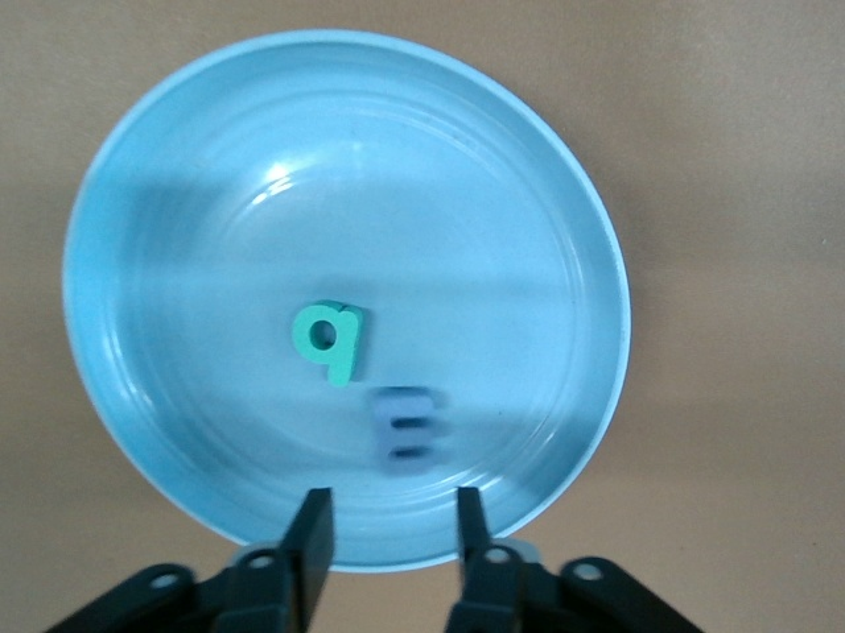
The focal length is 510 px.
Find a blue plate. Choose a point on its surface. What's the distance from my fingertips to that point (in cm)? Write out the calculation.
Where the fingertips would meet: pixel (394, 515), depth ≈ 16.4 cm
Blue plate: pixel (160, 199), depth ≈ 17.8 cm
Forward = object depth - fingertip depth = 17.8 - 16.4 = 1.4 cm
Right of the fingertips ≈ -8.3 cm
Down from the fingertips ≈ -10.5 cm
Total distance = √(forward² + right² + down²) = √(1.4² + (-8.3)² + (-10.5)²) = 13.5 cm
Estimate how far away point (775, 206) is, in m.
0.18
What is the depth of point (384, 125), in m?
0.17
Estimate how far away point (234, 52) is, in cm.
15.0
